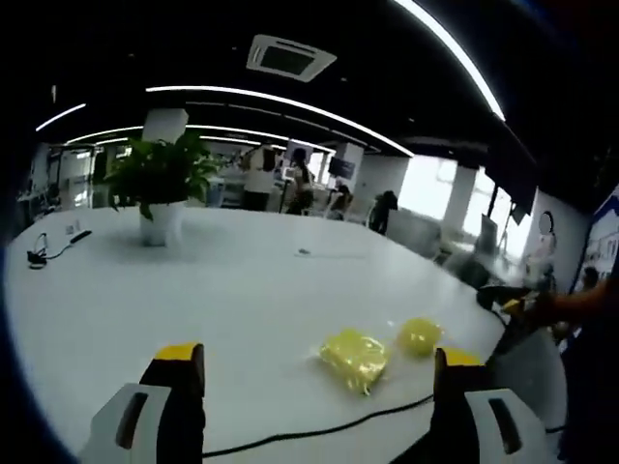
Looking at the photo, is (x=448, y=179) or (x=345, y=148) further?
(x=345, y=148)

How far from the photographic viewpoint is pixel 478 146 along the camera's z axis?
2.771 meters

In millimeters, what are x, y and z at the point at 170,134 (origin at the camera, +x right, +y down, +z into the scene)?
(-3708, -2926, 3414)

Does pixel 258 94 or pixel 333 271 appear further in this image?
pixel 258 94

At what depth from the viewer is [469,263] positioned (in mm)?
879

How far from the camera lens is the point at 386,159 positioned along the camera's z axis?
592.8 cm

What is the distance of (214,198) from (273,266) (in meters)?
2.960

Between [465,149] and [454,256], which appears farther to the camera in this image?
[465,149]

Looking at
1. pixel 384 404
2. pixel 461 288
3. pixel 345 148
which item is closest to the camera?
pixel 384 404

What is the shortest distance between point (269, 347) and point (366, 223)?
10.360 ft

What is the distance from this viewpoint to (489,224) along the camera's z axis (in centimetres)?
82.4

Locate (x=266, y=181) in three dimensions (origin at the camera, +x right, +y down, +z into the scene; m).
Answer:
(-0.730, -0.971, 2.599)

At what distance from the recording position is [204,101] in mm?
3360

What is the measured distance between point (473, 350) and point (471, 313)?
0.216 meters

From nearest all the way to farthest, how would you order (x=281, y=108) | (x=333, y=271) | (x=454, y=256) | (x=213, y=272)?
(x=213, y=272)
(x=333, y=271)
(x=454, y=256)
(x=281, y=108)

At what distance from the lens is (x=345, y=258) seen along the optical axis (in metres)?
0.713

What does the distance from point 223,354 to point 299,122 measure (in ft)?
20.259

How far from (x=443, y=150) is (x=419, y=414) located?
17.626ft

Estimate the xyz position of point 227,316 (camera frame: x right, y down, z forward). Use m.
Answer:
(-0.156, 0.108, 0.310)

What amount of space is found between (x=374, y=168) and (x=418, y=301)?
21.883 ft

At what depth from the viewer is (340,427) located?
171 millimetres

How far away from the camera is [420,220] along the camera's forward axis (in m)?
1.621

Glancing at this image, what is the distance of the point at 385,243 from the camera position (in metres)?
1.095
